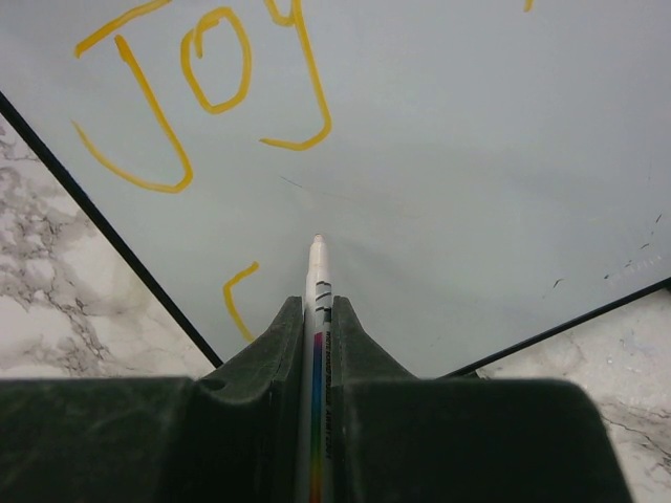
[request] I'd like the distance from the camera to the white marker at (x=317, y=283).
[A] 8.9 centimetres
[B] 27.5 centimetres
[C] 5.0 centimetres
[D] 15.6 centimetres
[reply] [D]
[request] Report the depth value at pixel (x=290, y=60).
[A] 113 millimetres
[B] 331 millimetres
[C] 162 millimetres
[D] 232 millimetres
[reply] [C]
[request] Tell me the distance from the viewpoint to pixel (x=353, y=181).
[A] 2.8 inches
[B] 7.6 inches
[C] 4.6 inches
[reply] [B]
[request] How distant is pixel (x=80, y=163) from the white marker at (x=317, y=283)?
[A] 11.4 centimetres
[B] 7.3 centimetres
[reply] [A]
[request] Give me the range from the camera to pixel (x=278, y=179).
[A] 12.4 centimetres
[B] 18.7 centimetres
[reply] [B]
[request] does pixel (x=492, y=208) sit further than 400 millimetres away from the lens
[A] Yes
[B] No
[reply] [B]
